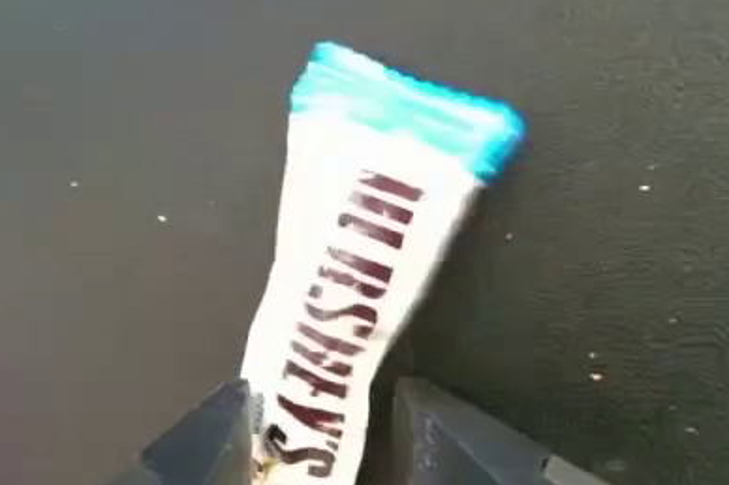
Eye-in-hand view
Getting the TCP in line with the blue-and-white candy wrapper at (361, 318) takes 3 mm to the right and 18 mm up.
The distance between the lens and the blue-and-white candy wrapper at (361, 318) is 98 mm.
